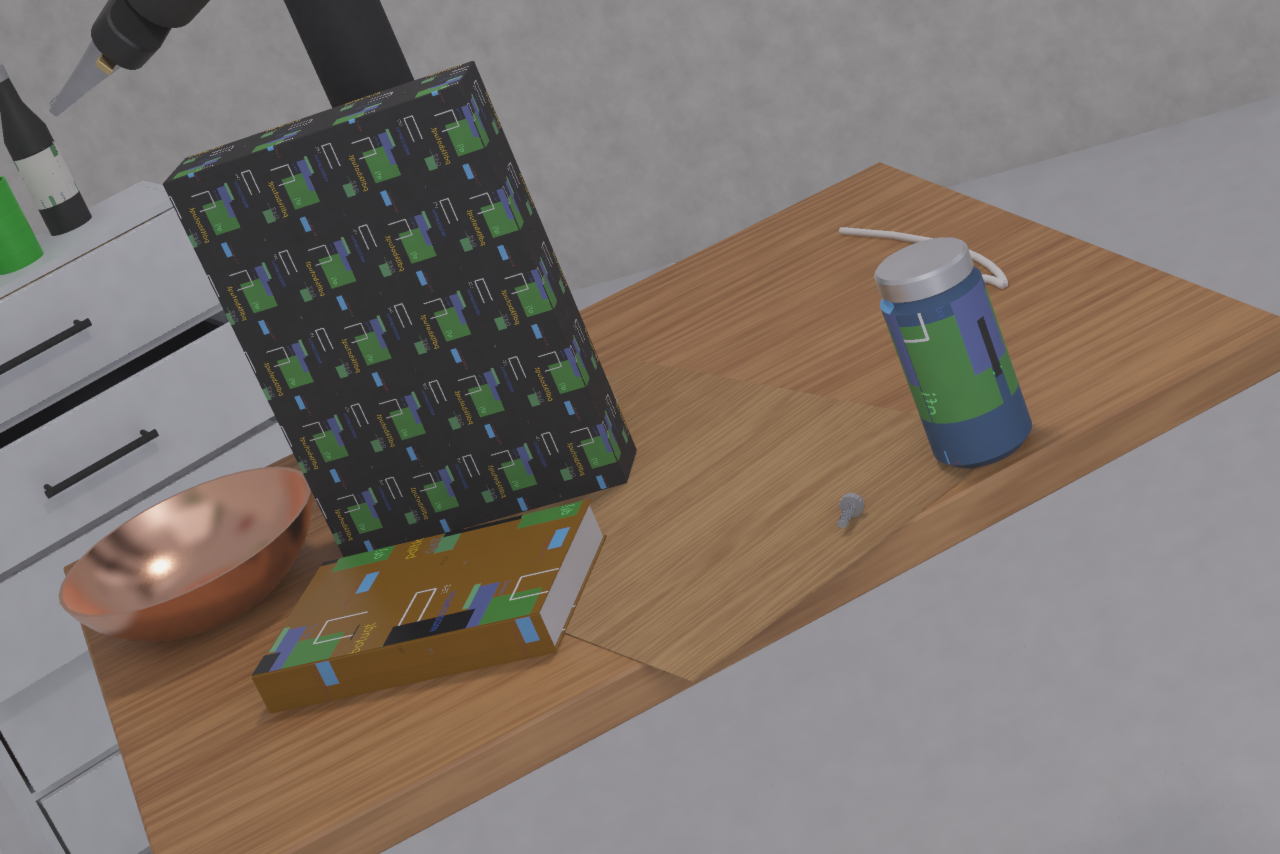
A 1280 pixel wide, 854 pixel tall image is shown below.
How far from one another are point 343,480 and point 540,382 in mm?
156

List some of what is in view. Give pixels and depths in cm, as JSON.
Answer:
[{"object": "book", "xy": [433, 608], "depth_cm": 137.2}, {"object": "bowl", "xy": [191, 557], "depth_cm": 162.8}]

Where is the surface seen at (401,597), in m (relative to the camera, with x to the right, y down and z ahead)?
(-0.145, 0.104, 1.403)

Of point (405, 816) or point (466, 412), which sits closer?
point (405, 816)

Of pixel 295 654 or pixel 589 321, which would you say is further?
pixel 589 321

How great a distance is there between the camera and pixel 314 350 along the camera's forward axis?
1485 mm

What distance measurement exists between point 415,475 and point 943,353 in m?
0.392

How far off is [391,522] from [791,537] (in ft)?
1.040

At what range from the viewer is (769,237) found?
1817 mm

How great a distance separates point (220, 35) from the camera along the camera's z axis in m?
4.508

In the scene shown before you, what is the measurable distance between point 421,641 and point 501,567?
0.245ft

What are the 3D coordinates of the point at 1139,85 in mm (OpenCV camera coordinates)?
(905, -619, 4184)

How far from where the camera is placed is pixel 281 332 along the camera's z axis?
148.2cm

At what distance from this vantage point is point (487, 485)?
4.963ft

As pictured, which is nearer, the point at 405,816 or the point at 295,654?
the point at 405,816

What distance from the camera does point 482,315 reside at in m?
1.458

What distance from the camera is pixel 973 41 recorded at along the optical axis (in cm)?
420.9

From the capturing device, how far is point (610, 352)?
5.650ft
